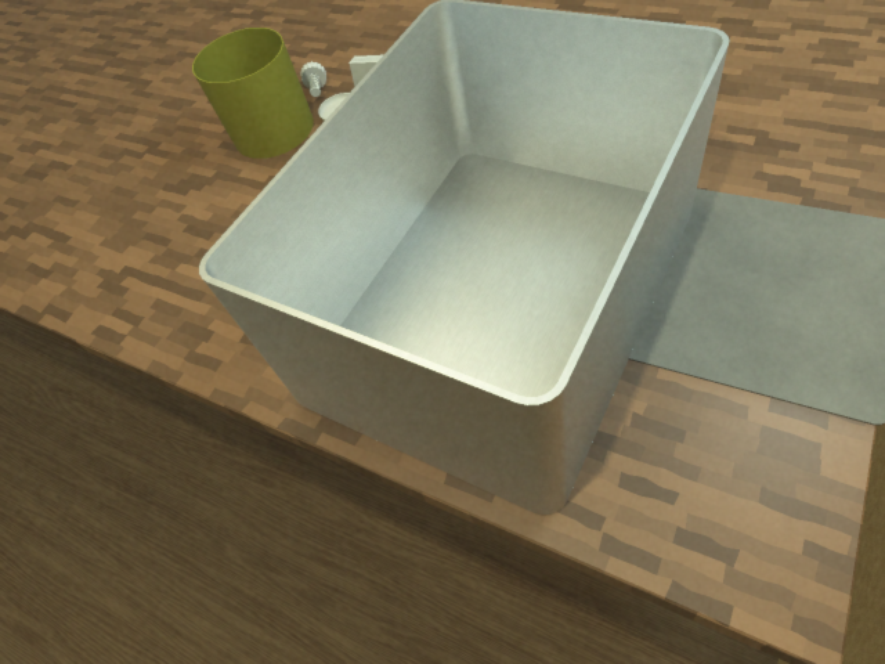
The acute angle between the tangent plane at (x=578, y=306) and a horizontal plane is 0°.
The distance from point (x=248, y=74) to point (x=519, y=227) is 49.3 centimetres.
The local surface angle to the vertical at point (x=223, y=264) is 0°.
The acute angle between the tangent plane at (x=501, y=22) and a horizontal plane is 90°.
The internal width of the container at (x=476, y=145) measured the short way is 29.0 centimetres.
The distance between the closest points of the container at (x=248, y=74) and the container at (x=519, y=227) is 23.8 centimetres.
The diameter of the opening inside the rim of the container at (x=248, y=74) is 12.3 centimetres.
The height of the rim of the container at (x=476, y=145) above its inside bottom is 19.9 centimetres.
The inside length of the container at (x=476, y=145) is 39.2 centimetres.
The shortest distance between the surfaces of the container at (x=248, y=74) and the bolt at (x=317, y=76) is 1.5 centimetres.
